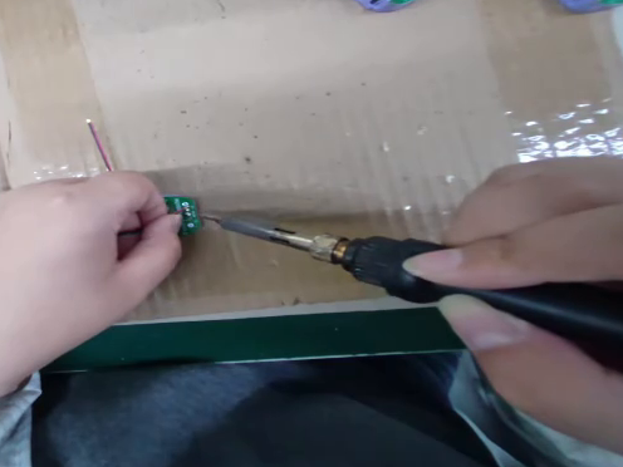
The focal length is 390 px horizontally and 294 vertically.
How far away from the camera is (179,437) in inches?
7.13

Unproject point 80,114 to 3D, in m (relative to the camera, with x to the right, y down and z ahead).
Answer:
(-0.106, -0.079, 0.171)

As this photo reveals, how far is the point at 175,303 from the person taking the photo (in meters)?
0.21

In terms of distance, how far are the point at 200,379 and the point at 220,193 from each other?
124 millimetres

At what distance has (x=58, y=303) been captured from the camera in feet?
0.37

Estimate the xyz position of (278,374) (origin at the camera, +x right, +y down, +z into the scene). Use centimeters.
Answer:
(-2.0, 10.4, 25.6)

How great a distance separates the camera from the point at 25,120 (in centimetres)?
16.1

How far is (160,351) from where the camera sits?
21.9 cm

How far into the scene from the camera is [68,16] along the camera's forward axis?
15.7 centimetres

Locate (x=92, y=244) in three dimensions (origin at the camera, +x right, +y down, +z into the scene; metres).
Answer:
(-0.065, 0.008, 0.117)

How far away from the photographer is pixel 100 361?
21.1cm

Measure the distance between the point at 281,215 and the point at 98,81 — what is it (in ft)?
0.43

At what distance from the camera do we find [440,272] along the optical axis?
13.3cm

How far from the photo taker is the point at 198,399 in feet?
0.68
